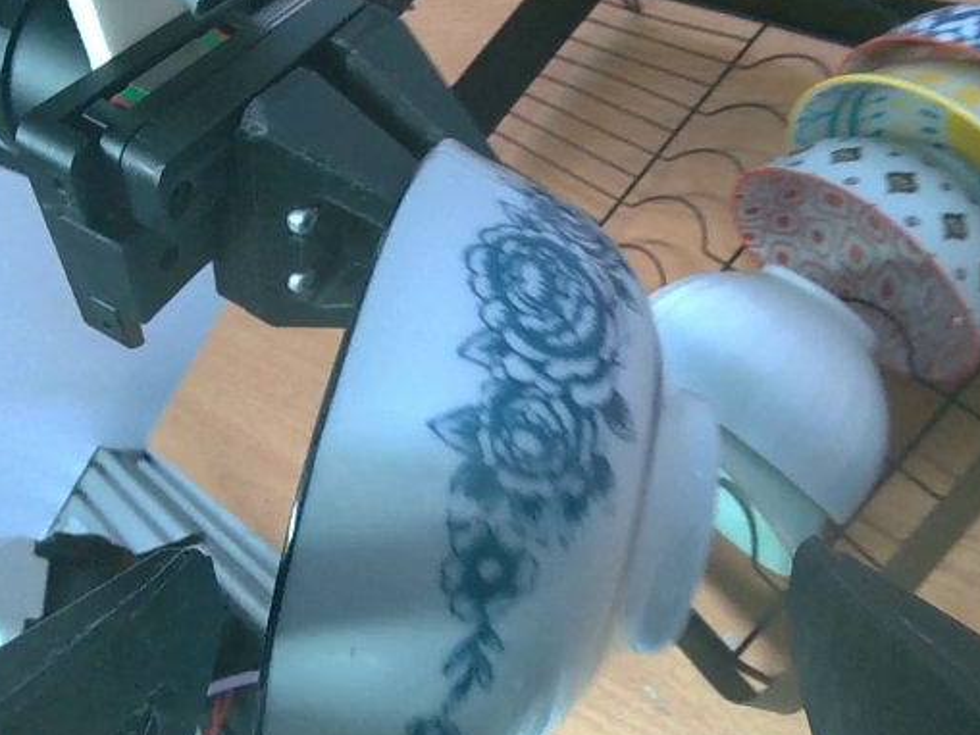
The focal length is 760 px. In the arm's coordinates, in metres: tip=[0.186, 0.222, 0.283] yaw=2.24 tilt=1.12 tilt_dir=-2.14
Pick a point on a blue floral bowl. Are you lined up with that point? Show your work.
Blue floral bowl: pixel (501, 522)
Going straight down, the gripper lands at: (504, 591)
Offset right in the picture ≈ 0.003 m
Offset up in the picture ≈ 0.007 m
Picture right, in the arm's axes = (cos(yaw), sin(yaw)) = (cos(2.24), sin(2.24)) = (-0.620, 0.784)
Picture up, in the arm's axes = (-sin(yaw), cos(yaw)) = (-0.784, -0.620)
Move = offset right × picture right + offset up × picture up = 0.003 × (-0.620, 0.784) + 0.007 × (-0.784, -0.620) = (-0.007, -0.002) m
New position = tip + move = (0.186, 0.222) + (-0.007, -0.002) = (0.179, 0.220) m
Distance to move = √((-0.007)² + (-0.002)²) = 0.007 m
Lined up (within 0.02 m)? 0.007 < 0.02, so yes
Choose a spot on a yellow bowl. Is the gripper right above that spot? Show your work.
Yellow bowl: pixel (886, 106)
Going straight down, the gripper lands at: (504, 591)
Offset right in the picture ≈ 0.063 m
Offset up in the picture ≈ 0.200 m
Picture right, in the arm's axes = (cos(yaw), sin(yaw)) = (cos(2.24), sin(2.24)) = (-0.620, 0.784)
Picture up, in the arm's axes = (-sin(yaw), cos(yaw)) = (-0.784, -0.620)
Move = offset right × picture right + offset up × picture up = 0.063 × (-0.620, 0.784) + 0.200 × (-0.784, -0.620) = (-0.196, -0.075) m
New position = tip + move = (0.186, 0.222) + (-0.196, -0.075) = (-0.010, 0.147) m
Distance to move = √((-0.196)² + (-0.075)²) = 0.210 m
Lined up (within 0.02 m)? 0.210 ≥ 0.02, so no
